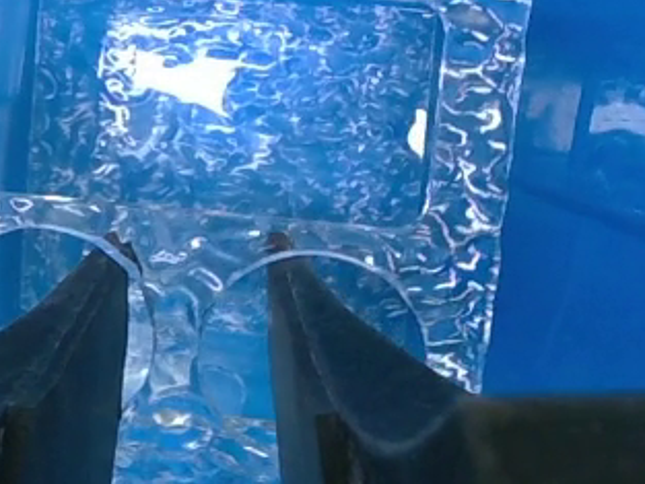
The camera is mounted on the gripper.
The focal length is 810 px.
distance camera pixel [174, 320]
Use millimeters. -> approximately 132 mm
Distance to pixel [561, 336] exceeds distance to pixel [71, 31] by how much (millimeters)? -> approximately 33 mm
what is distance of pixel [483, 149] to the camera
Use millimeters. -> approximately 128 mm
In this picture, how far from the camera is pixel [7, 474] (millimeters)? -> approximately 67 mm
